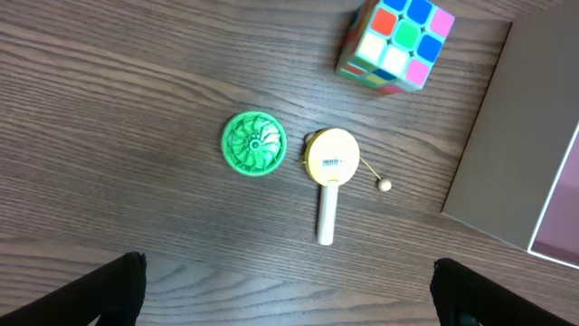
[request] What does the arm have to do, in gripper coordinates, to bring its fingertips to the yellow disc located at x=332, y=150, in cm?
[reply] right 3.5, down 2.7, forward 15.7
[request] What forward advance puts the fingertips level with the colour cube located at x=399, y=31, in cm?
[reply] 15.1
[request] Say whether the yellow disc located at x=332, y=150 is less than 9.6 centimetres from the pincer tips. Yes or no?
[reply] no
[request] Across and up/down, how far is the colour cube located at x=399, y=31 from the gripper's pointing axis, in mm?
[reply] right 75, up 66
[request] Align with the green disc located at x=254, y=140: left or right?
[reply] left
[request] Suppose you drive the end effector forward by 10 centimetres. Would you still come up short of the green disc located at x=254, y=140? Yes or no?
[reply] yes
